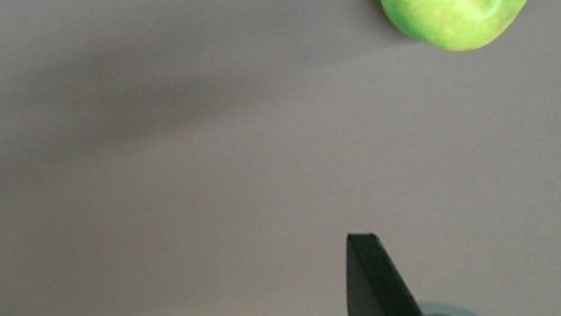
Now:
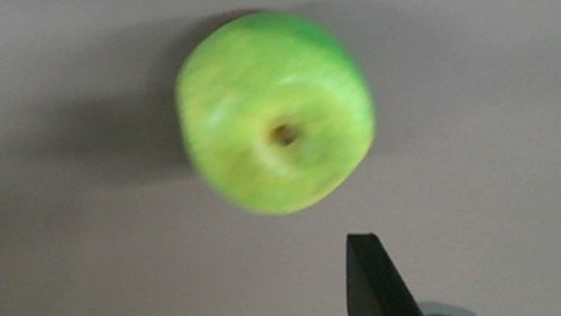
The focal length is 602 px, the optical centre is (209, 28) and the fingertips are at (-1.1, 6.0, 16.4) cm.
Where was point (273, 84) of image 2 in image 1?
out of view
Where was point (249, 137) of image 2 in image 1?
out of view
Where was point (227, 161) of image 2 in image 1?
[438, 10]
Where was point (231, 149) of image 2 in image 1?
[441, 1]
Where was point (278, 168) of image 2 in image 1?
[473, 11]
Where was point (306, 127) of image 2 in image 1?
out of view
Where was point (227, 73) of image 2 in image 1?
out of view
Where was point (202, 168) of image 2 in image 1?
[420, 18]
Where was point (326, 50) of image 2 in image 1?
out of view
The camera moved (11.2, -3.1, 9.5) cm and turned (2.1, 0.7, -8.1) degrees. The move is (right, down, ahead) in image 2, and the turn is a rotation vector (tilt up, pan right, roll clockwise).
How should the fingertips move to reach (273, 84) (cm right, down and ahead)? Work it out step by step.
In image 1: out of view, so can't triangulate
Depth by eye ≈ 22.3 cm
Right of the camera = (x − centre x) × depth / focal length = (273 − 209) × 22.3 / 602 = 2.4 cm
Down from the camera = (y − centre y) × depth / focal length = (84 − 28) × 22.3 / 602 = 2.1 cm
From the fingertips = (right, down, depth) − fingertips = (2.4, 2.1, 22.3) − (-1.1, 6.0, 16.4) = (3.5, -3.9, 5.9) cm
Would the fingertips close on that exact spot? no
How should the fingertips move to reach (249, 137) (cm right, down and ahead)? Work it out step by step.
In image 1: out of view, so can't triangulate
Depth by eye ≈ 22.7 cm
Right of the camera = (x − centre x) × depth / focal length = (249 − 209) × 22.7 / 602 = 1.5 cm
Down from the camera = (y − centre y) × depth / focal length = (137 − 28) × 22.7 / 602 = 4.1 cm
From the fingertips = (right, down, depth) − fingertips = (1.5, 4.1, 22.7) − (-1.1, 6.0, 16.4) = (2.6, -1.9, 6.3) cm
Would the fingertips close on that exact spot? no
